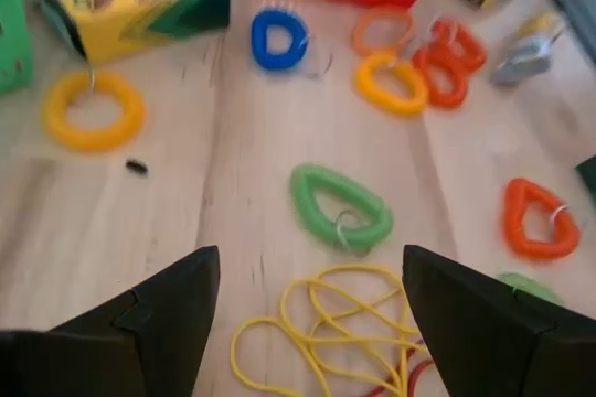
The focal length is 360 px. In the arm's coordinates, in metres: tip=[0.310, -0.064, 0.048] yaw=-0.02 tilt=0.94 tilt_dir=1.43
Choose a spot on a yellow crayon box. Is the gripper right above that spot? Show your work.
Yellow crayon box: at (107, 28)
Going straight down, the gripper lands at: (282, 316)
Gap right in the picture ≈ -0.103 m
Gap up in the picture ≈ 0.143 m
Picture right, in the arm's axes = (cos(yaw), sin(yaw)) = (cos(-0.02), sin(-0.02)) = (1.000, -0.020)
Picture up, in the arm's axes = (-sin(yaw), cos(yaw)) = (0.020, 1.000)
Move = gap right * picture right + gap up * picture up = -0.103 * (1.000, -0.020) + 0.143 * (0.020, 1.000) = (-0.100, 0.145) m
Goal = tip + move = (0.310, -0.064) + (-0.100, 0.145) = (0.210, 0.081) m
Distance to move = sqrt((-0.100)^2 + 0.145^2) = 0.176 m
Lined up (within 0.02 m)? 0.176 >= 0.02, so no
